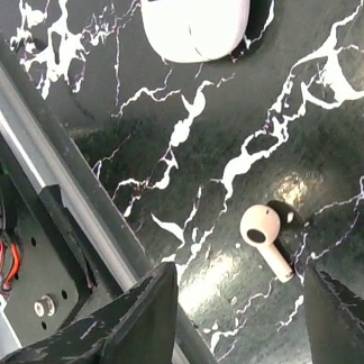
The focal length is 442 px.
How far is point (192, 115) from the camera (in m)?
0.192
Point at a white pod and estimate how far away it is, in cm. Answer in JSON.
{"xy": [262, 225], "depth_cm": 16.6}
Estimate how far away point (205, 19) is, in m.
0.156
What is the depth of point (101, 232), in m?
0.254
